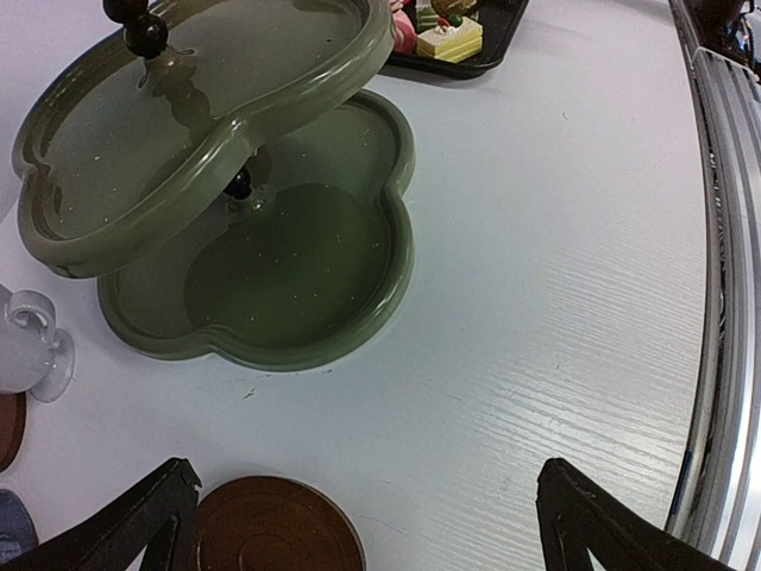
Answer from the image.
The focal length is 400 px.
Which sits closer to the frame's left border: the yellow cake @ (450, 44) or the white mug?
A. the yellow cake
B. the white mug
=> B. the white mug
Which side edge of the frame is the white mug farthest from: left or right?
A. left
B. right
=> B. right
Turn the image a quarter turn counterclockwise. Which of the yellow cake or the white mug would then be further right?
A. the yellow cake
B. the white mug
=> B. the white mug
